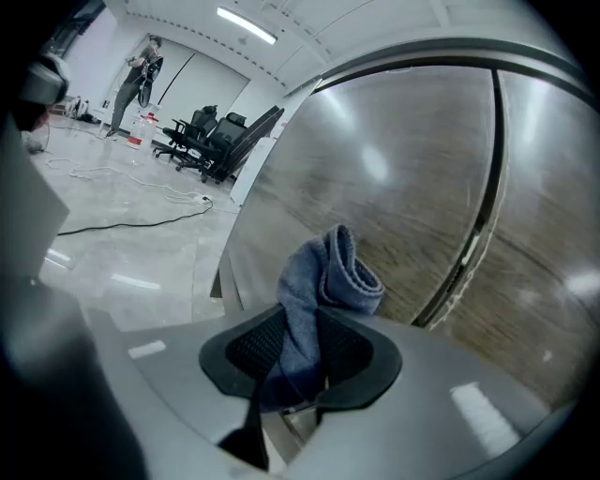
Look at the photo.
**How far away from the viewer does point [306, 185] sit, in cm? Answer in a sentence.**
Looking through the camera, point [306, 185] is about 17.0 centimeters away.

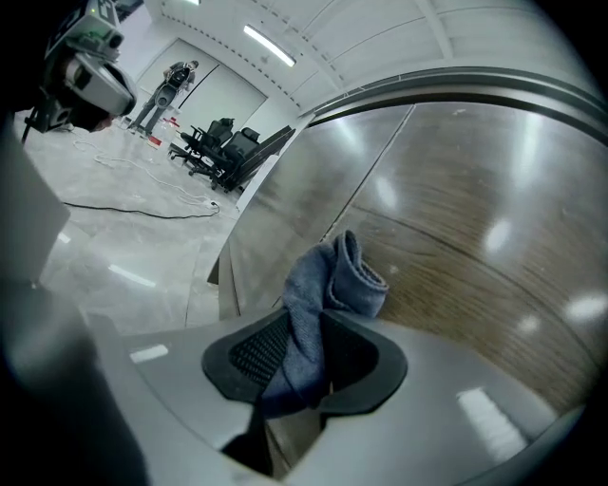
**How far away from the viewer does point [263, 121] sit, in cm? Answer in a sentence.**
Looking through the camera, point [263, 121] is about 284.6 centimeters away.

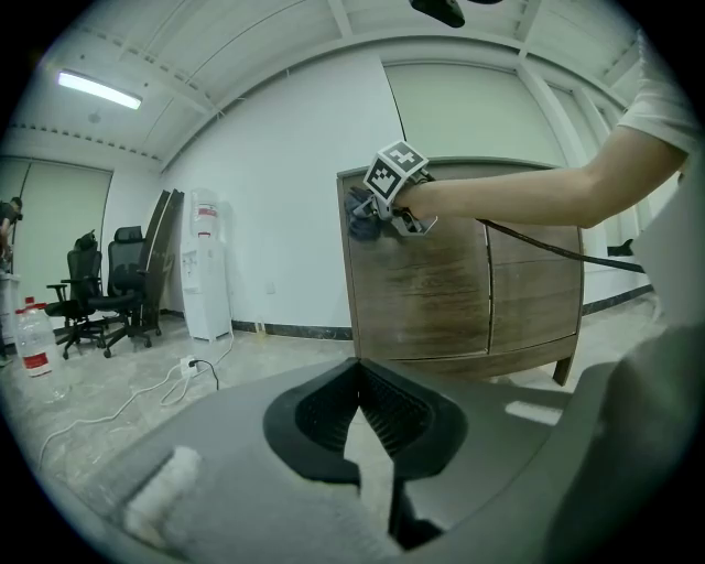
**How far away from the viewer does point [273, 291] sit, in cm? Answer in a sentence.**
Looking through the camera, point [273, 291] is about 116.1 centimeters away.

